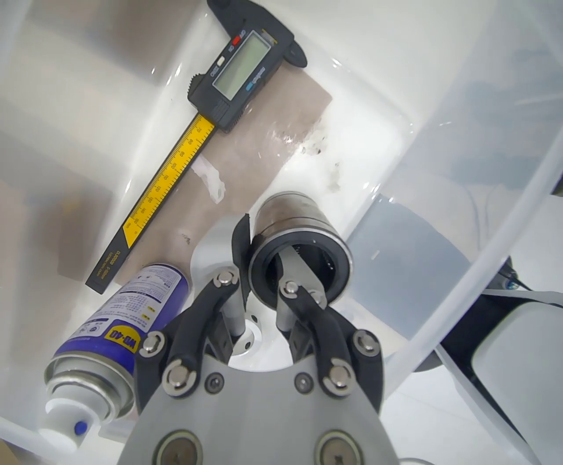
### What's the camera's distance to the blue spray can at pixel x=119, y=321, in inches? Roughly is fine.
4 in

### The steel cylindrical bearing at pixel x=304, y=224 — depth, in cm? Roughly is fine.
11 cm

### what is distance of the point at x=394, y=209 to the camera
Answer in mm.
148 mm

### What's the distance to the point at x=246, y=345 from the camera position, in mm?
192 mm

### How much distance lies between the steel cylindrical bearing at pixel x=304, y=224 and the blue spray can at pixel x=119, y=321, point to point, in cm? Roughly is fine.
11 cm

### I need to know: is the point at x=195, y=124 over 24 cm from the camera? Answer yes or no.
no

